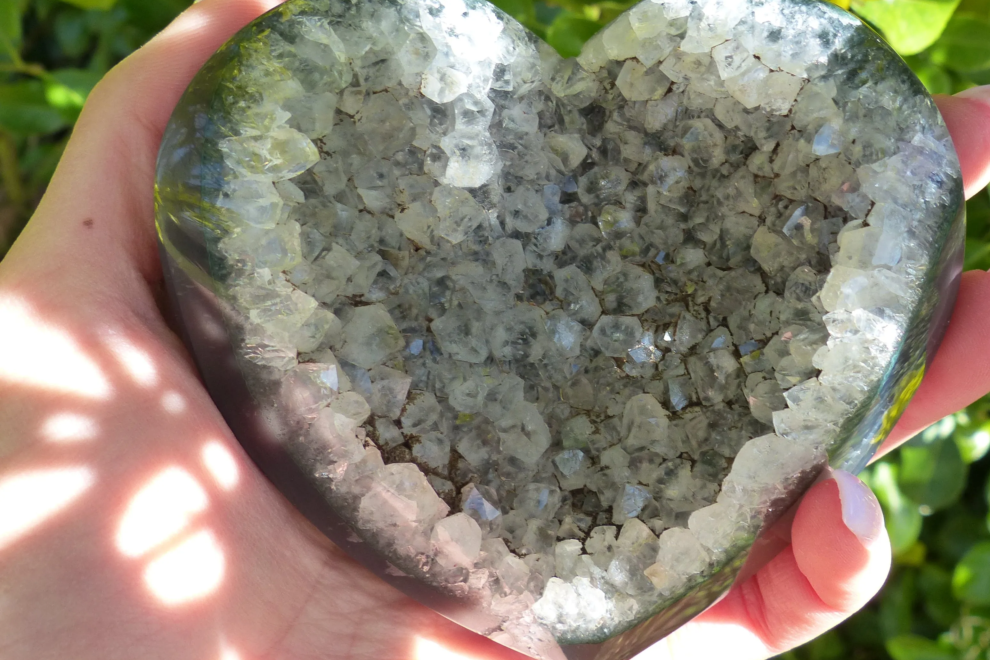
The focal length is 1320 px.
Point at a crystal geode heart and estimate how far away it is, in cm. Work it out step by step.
Location: (560, 286)
Opposite edges: (169, 280), (951, 292)
Size in pixels = sqrt((951 - 169)**2 + (292 - 280)**2) = 782 px
Actual size ~ 13.1 cm
Distance from the camera = focal length * actual size / size in pixels = 1320 * 13.1 / 782 = 22.1 cm
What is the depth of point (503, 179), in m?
0.23
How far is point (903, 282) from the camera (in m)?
0.21
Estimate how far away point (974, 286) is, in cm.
22.9
